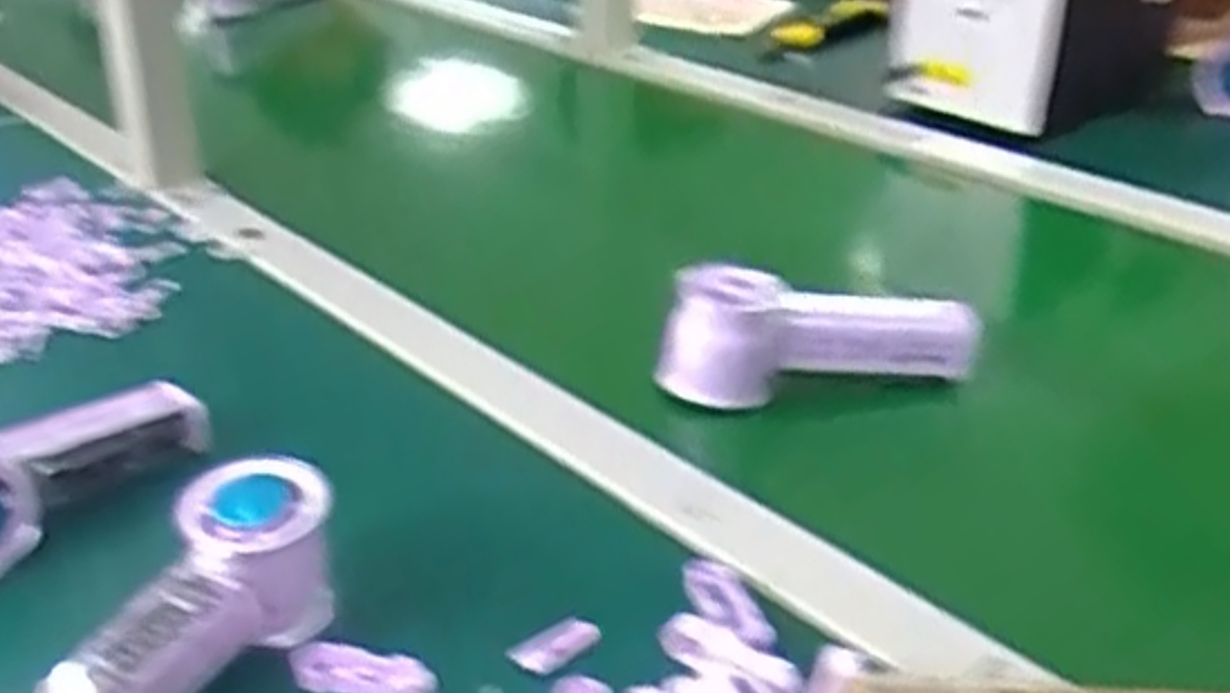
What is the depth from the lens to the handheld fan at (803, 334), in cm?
69.9
